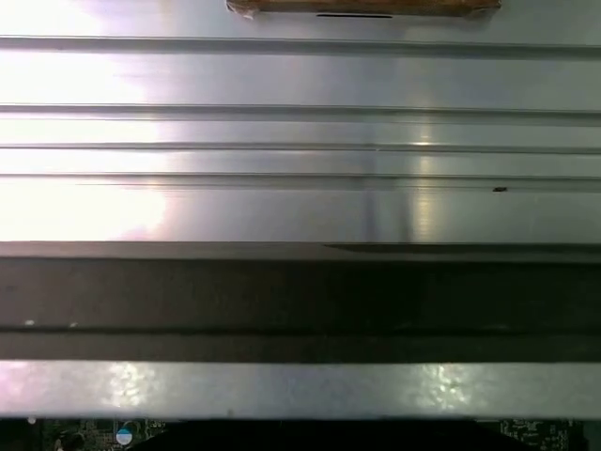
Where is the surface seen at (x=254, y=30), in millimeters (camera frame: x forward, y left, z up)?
(216, 26, 116)

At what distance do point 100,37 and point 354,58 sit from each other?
5.85 inches

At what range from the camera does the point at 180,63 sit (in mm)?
217

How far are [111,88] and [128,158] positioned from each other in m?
0.041

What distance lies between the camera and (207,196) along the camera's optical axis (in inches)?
8.88

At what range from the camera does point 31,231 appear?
223mm

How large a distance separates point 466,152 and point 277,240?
4.99 inches

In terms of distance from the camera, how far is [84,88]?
0.217 m

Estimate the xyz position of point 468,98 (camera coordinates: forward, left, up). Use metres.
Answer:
(0.221, -0.101, 0.079)

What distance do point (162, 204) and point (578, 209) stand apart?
0.257 metres

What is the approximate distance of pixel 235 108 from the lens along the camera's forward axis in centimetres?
22.1

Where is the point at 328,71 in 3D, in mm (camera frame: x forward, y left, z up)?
(219, -17, 93)

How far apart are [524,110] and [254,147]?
6.46 inches

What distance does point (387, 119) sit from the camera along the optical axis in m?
0.224

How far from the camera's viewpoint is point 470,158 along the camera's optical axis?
22.6 centimetres

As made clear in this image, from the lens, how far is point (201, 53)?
217 mm

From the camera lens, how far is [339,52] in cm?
22.0

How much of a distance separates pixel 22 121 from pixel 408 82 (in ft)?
0.758
